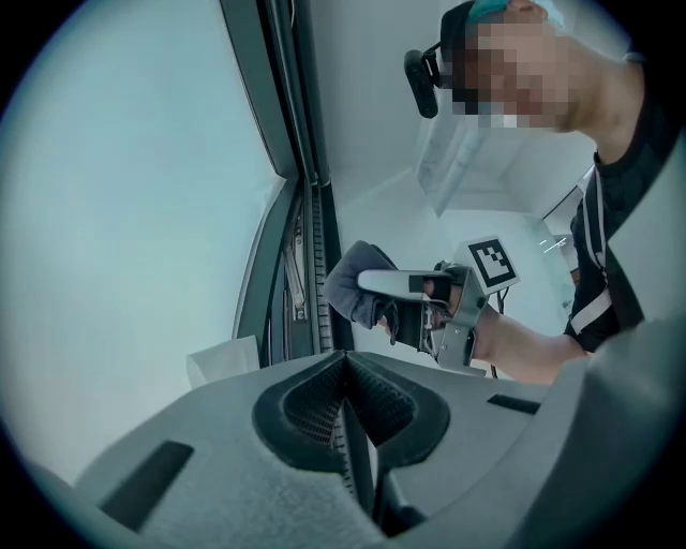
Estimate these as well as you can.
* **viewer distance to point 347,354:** 3.9 inches
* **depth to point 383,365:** 3.3 inches
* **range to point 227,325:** 7.9 inches
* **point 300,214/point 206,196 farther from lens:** point 300,214
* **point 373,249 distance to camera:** 7.9 inches
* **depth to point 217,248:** 7.4 inches
